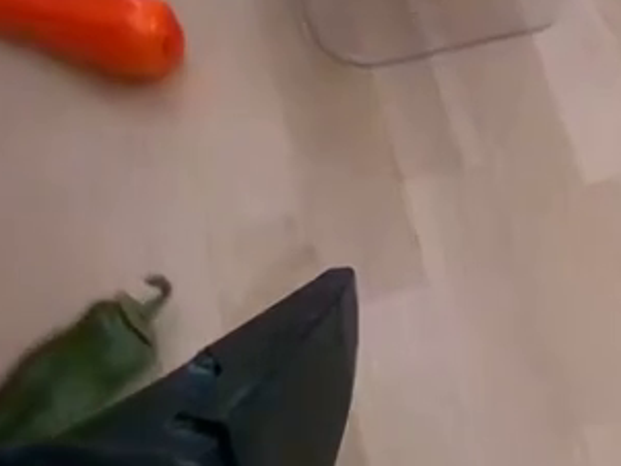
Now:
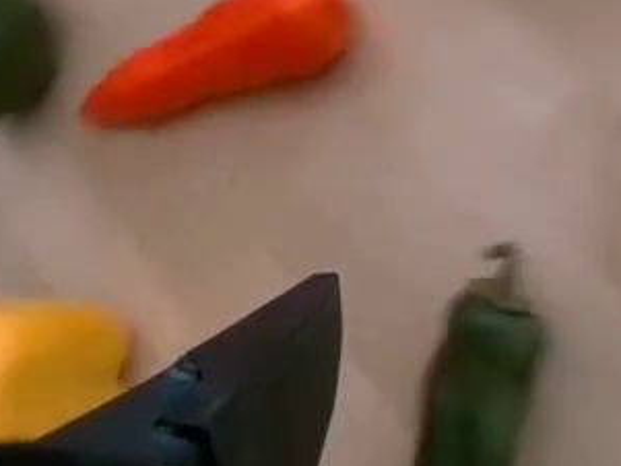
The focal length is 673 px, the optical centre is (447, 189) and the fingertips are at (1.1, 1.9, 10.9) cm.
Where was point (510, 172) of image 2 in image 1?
[207, 236]
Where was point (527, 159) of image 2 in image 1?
[224, 235]
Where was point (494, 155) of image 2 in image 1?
[204, 218]
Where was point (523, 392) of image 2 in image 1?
[99, 396]
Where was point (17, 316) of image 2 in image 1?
out of view
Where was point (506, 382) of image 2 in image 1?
[92, 382]
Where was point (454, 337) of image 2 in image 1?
[77, 330]
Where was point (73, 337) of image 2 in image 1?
out of view
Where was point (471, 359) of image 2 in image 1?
[76, 352]
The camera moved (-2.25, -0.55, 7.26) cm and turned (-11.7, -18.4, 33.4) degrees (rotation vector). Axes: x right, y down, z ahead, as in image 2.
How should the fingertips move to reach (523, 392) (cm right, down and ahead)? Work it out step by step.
Match in image 1: (99, 396)
Lens distortion: small
Corrected for the turn = (99, 396) rotated by (11.7, 18.4, -33.4) degrees = (451, 327)
Shift in x = 451 - 523 = -72 px
Pixels from centre = 451 - 447 = 4 px
Depth = (focal length * move right - pixels from centre * move ahead) / shift = (673 * (-2.25) - 4 * 7.26) / (-72) = (-1514.25 - 29.04) / (-72) = -1543.29 / (-72) = 21.4 cm
Right of the camera = (x - centre x) * depth / focal length = (523 - 447) * 21.4 / 673 = 2.4 cm
Down from the camera = (y - centre y) * depth / focal length = (392 - 189) * 21.4 / 673 = 6.5 cm
From the fingertips = (right, down, depth) - fingertips = (2.4, 6.5, 21.4) - (1.1, 1.9, 10.9) = (1.3, 4.6, 10.5) cm
Would closing now pinch that exact spot? no
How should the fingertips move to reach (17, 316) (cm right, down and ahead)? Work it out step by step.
Match in image 1: out of view, so can't triangulate
Estimated depth: about 24.3 cm
Right of the camera: about -15.7 cm
Down from the camera: about 4.6 cm
From the fingertips = (right, down, depth) - fingertips = (-15.7, 4.6, 24.3) - (1.1, 1.9, 10.9) = (-16.8, 2.7, 13.4) cm
Would closing now pinch that exact spot? no
